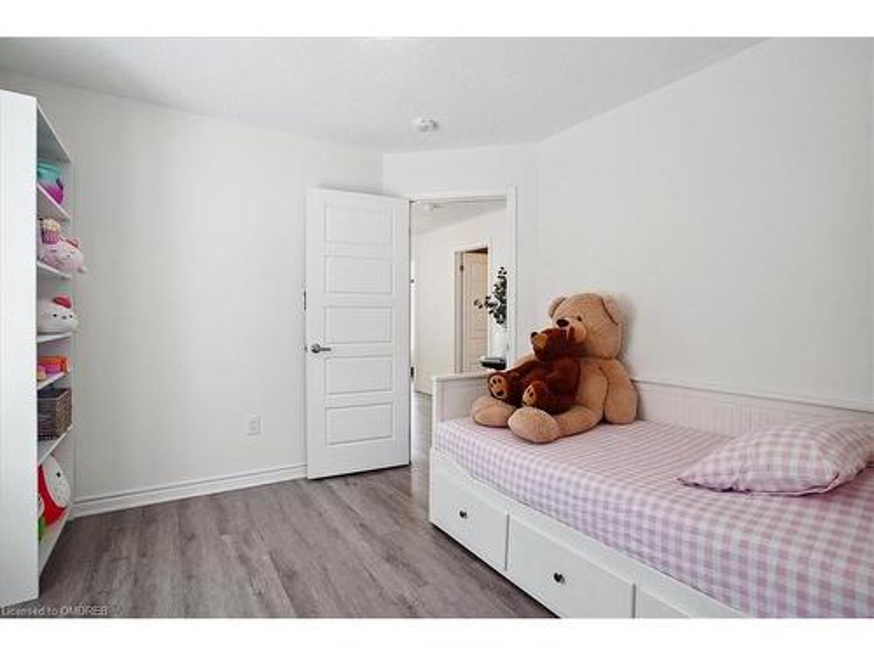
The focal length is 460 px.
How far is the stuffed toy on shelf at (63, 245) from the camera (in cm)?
193.0
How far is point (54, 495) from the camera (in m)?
1.996
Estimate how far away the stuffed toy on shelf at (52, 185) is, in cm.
205.3
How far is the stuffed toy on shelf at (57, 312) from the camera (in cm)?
194.3
